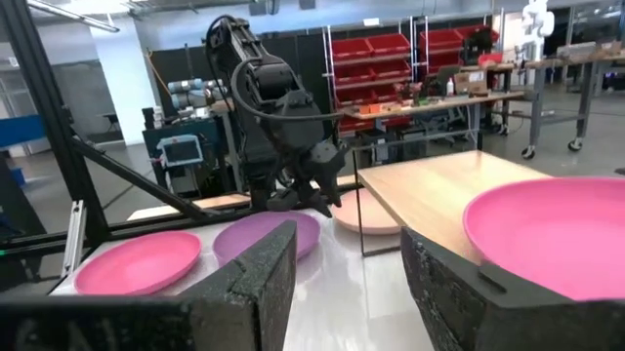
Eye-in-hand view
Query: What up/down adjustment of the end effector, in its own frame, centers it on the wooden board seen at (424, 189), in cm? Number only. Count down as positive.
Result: 8.7
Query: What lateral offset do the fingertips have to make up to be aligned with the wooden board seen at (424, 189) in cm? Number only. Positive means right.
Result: 11.7
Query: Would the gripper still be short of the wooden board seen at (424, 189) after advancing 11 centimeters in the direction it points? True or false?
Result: True.
